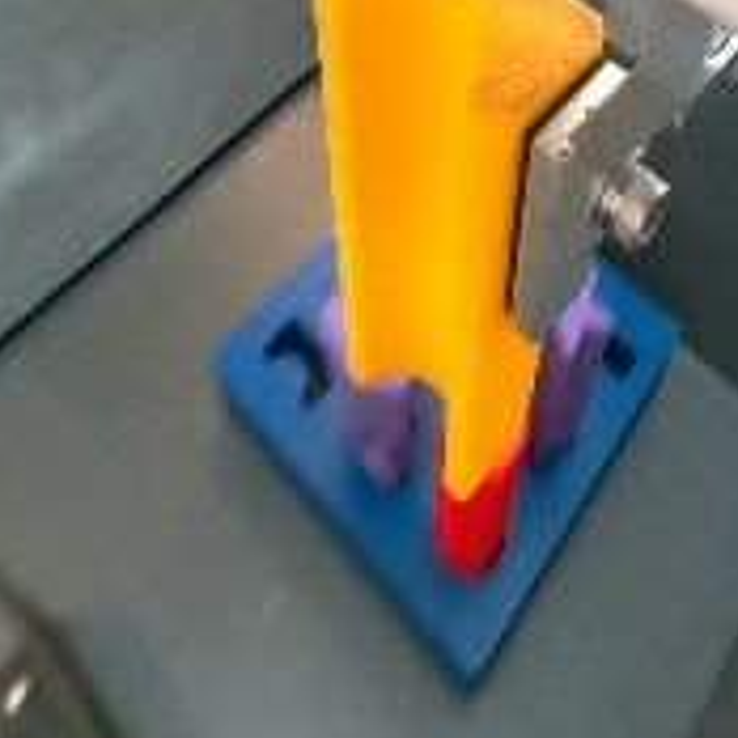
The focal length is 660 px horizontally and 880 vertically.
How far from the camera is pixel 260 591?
44.0cm

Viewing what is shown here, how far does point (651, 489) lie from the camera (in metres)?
0.45

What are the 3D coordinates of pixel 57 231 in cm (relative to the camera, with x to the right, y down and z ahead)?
(-24.4, -8.2, 53.4)

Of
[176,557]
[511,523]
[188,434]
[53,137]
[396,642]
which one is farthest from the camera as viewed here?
[53,137]

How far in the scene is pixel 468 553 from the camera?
36.1 centimetres

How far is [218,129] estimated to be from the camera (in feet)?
1.93

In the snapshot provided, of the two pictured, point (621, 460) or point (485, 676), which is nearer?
point (485, 676)

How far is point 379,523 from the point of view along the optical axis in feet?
1.31

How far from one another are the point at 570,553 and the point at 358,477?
14.8cm

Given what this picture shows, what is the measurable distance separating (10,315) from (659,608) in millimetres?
493

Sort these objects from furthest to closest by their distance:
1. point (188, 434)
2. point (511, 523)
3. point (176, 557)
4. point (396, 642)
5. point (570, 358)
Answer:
point (188, 434), point (176, 557), point (396, 642), point (511, 523), point (570, 358)

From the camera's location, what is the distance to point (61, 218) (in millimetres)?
535

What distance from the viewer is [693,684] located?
398 mm

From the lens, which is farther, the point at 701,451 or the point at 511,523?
the point at 701,451

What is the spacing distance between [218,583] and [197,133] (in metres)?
0.30

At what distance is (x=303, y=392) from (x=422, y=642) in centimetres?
14.2

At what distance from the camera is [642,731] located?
39.0cm

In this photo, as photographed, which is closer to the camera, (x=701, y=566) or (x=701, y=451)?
(x=701, y=566)

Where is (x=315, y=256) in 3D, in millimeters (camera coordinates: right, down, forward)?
(-38, -61, 482)

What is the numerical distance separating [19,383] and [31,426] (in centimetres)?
3.2

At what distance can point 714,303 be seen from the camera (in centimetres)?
46.1

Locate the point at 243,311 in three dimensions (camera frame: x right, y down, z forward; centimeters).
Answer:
(-9.7, -3.4, 52.8)

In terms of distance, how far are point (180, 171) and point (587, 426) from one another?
1.225 feet
